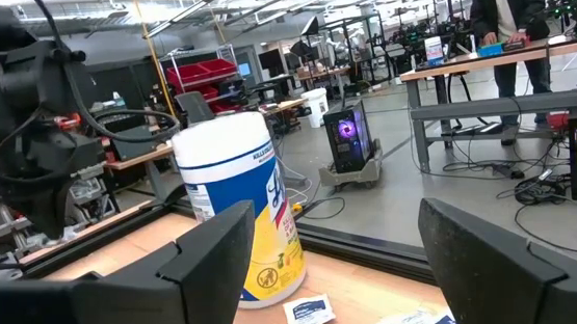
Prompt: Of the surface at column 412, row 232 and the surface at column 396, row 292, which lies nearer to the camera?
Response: The surface at column 396, row 292

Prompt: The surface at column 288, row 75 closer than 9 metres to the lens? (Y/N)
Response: Y

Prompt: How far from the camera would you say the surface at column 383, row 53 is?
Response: Around 4.79 metres

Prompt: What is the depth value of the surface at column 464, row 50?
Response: Around 2.16 metres

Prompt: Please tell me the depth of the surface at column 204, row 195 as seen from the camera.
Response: Around 0.35 metres

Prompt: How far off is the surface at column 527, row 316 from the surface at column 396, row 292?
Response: Around 0.34 metres

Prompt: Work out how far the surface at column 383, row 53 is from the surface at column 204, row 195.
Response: Around 4.94 metres

